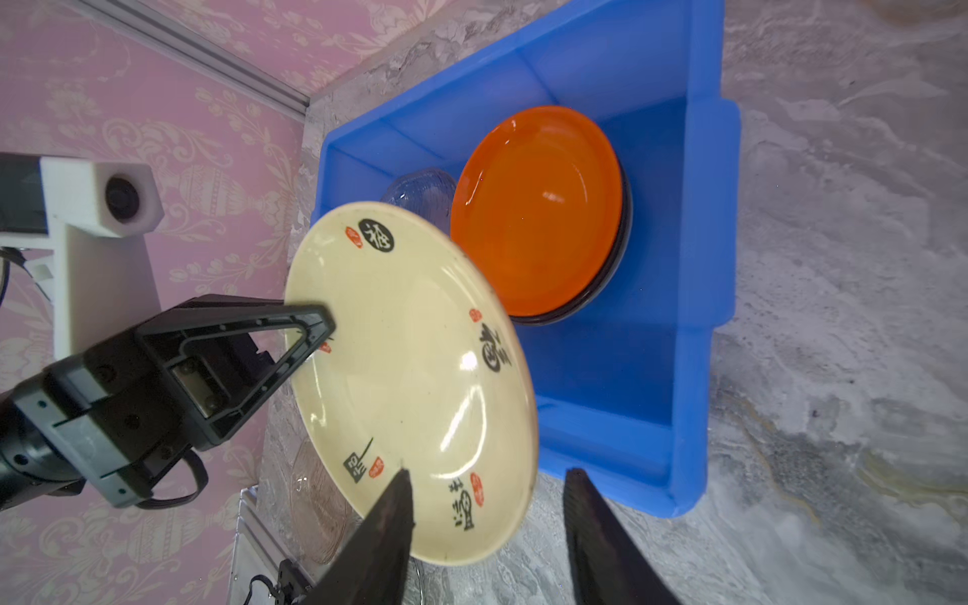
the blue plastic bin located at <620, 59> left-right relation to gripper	right
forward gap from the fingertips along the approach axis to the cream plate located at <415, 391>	7.0 cm
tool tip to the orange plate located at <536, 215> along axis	21.0 cm
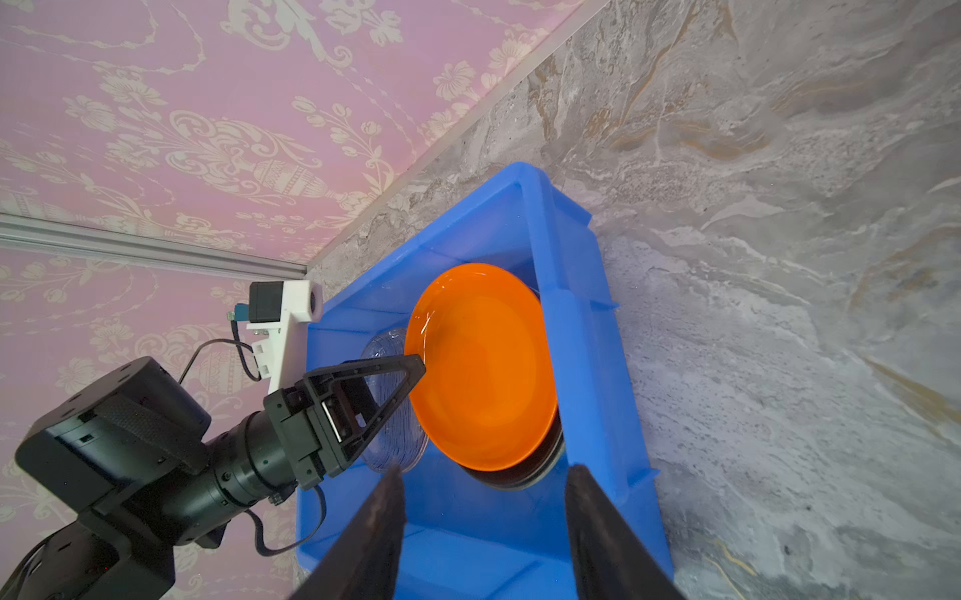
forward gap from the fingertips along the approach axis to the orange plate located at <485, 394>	15.2 cm
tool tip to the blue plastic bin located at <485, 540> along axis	11.1 cm
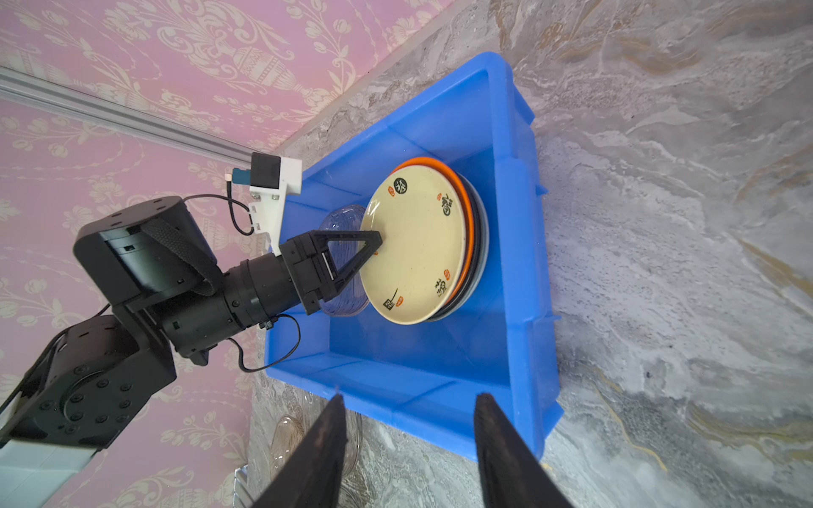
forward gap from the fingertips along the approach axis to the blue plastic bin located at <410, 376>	15.4 cm
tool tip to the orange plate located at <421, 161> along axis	23.3 cm
